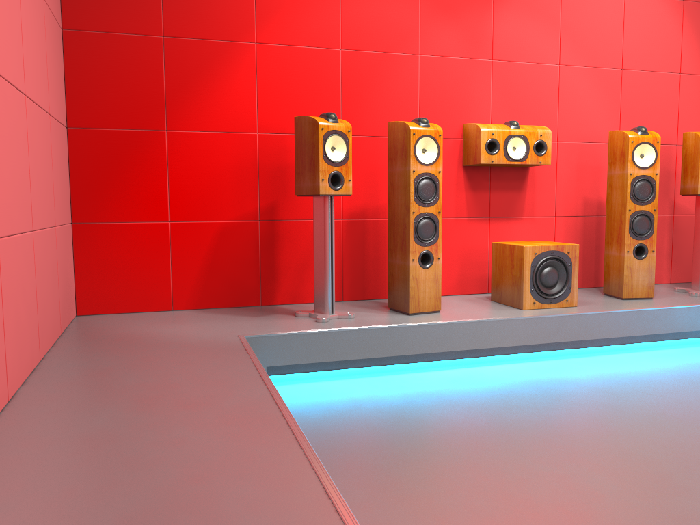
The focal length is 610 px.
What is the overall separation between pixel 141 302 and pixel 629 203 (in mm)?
2908

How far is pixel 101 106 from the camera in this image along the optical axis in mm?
3214

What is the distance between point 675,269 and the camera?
444cm

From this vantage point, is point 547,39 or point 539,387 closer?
point 539,387

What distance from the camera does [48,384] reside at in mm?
2032

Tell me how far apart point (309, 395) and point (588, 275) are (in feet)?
8.00

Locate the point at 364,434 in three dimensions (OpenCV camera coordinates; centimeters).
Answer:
(5, 63, 224)

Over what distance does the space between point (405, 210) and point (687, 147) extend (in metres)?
2.07

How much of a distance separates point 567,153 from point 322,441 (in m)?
2.82

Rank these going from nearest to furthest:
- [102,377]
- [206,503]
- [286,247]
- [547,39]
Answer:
[206,503] → [102,377] → [286,247] → [547,39]

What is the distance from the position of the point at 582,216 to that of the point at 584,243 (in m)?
0.19

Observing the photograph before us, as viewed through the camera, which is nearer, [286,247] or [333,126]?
[333,126]

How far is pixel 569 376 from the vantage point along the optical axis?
297cm

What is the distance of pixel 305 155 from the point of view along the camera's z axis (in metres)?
3.09

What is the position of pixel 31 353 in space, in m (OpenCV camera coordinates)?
(-1.14, 0.33, 2.18)

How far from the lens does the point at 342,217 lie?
3.66m

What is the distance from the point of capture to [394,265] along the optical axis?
132 inches

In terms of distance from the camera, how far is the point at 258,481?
4.31 feet

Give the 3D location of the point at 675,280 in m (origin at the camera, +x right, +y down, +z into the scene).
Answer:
(2.39, 0.13, 4.45)

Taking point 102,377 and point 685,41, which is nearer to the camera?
point 102,377

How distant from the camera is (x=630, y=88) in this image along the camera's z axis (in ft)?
13.7

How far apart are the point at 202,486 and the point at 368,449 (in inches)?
35.7

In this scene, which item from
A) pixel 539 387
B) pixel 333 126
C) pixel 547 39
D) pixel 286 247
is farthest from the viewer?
pixel 547 39
